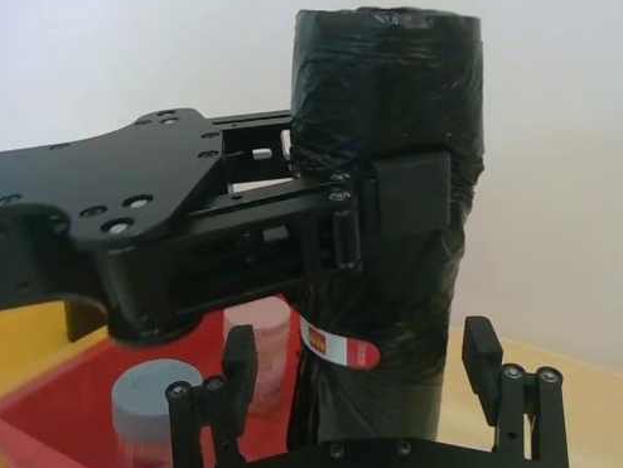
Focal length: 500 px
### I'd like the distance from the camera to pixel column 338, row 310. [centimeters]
13.4 centimeters

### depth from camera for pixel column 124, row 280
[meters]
0.105 meters

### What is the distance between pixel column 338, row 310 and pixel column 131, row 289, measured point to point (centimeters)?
5.4 centimeters

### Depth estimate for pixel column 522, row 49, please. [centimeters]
36.9 centimeters

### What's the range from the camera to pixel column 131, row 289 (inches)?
4.2 inches

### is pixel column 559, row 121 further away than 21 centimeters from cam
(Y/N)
Y

